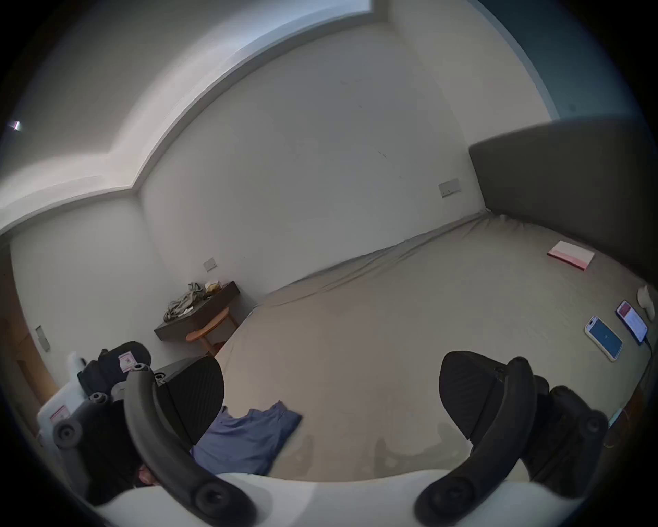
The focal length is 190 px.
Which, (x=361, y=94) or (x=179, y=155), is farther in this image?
(x=179, y=155)

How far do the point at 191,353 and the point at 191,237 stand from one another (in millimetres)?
1346

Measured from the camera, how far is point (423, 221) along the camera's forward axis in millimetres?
1294

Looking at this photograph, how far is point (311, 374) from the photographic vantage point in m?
0.581

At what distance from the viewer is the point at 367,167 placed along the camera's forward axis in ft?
4.026

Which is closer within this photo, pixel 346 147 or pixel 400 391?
pixel 400 391

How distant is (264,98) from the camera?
3.664 feet

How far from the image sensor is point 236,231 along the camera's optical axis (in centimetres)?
157.1

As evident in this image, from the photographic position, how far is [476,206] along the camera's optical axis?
116.4 cm

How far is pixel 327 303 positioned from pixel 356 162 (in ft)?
3.136

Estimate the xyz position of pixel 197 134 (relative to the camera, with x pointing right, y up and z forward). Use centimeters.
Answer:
(-122.2, 120.8, 128.5)

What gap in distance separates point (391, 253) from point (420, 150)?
0.768 m

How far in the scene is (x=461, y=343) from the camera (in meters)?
0.417

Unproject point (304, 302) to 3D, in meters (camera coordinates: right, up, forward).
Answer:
(-0.145, -0.233, 1.160)

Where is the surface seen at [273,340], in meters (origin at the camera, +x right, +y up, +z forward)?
(-0.270, -0.377, 0.896)

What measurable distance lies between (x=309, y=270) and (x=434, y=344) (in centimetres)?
121.6

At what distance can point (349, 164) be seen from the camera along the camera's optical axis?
1.241 metres

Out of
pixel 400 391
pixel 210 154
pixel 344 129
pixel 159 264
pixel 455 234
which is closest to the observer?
pixel 400 391

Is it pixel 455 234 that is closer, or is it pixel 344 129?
pixel 455 234

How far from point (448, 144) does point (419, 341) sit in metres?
1.339

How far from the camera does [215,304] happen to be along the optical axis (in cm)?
144.6

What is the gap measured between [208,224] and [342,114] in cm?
148.0

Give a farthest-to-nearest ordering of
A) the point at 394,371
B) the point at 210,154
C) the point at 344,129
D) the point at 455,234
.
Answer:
the point at 210,154
the point at 344,129
the point at 455,234
the point at 394,371
